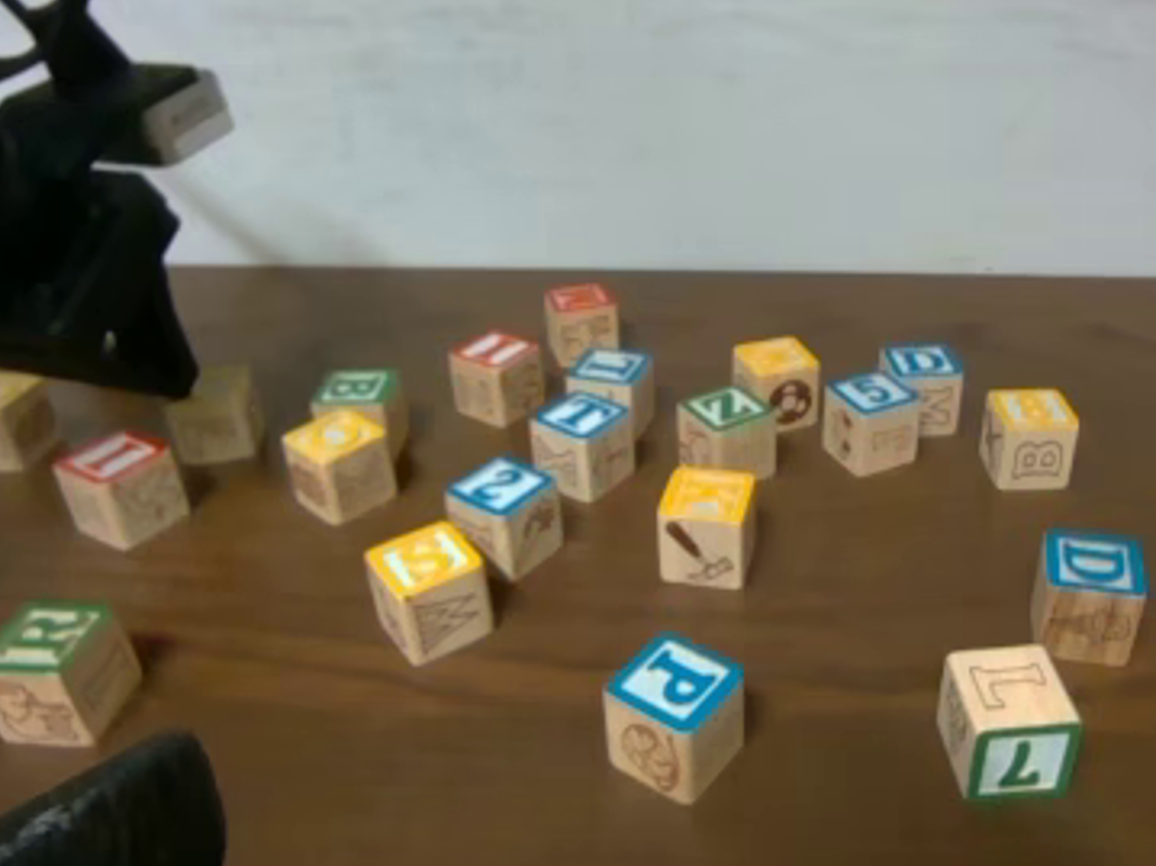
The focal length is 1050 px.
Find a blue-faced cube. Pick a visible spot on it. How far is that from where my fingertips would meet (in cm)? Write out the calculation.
Where the fingertips would meet: at (731, 829), depth ≈ 9.5 cm
Blue-faced cube: at (674, 693), depth ≈ 28.8 cm
Forward = object depth − fingertip depth = 28.8 − 9.5 = 19.3 cm
Right of the fingertips ≈ -1.6 cm
Down from the fingertips ≈ 3.3 cm
Straight-line distance = √(forward² + right² + down²) = √(19.3² + (-1.6)² + 3.3²) = 19.6 cm
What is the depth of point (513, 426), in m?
0.465
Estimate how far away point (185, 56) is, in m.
0.563
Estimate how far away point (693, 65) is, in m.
0.557
